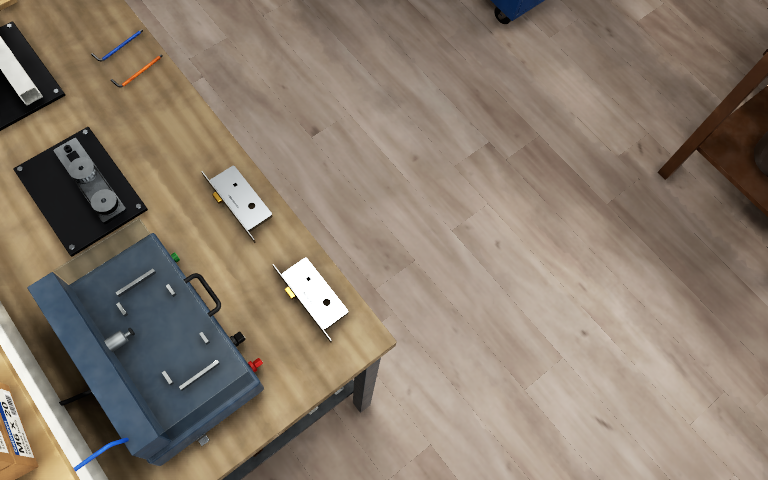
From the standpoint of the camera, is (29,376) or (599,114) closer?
(29,376)

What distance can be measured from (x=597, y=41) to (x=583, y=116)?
412mm

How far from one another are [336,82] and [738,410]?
6.555ft

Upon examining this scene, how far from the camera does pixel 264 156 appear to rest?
267.1 centimetres

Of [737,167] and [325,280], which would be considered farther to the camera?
[737,167]

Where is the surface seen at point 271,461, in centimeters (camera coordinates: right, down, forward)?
(-37.8, 74.3, 223.4)

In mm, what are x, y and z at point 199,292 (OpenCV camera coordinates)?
(-420, 119, 1514)

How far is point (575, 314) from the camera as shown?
248.7 centimetres

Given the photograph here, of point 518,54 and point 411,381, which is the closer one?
point 411,381

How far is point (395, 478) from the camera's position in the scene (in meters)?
2.234

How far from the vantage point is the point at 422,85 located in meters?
2.841

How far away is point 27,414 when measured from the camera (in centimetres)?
80.4

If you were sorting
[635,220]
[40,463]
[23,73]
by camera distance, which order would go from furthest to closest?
1. [635,220]
2. [23,73]
3. [40,463]

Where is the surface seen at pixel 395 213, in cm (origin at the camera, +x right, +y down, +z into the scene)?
(4.5, -10.4, 260.6)

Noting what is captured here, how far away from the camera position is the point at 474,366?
239.2cm

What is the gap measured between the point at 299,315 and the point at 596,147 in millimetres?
1750

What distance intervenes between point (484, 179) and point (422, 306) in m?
0.597

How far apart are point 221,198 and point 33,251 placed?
440 millimetres

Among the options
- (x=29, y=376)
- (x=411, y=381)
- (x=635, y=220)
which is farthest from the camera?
(x=635, y=220)

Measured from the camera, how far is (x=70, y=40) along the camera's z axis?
175.6cm

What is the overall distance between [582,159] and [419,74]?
30.53 inches

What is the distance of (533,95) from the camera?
285.1 cm

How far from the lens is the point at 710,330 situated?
2.491 meters
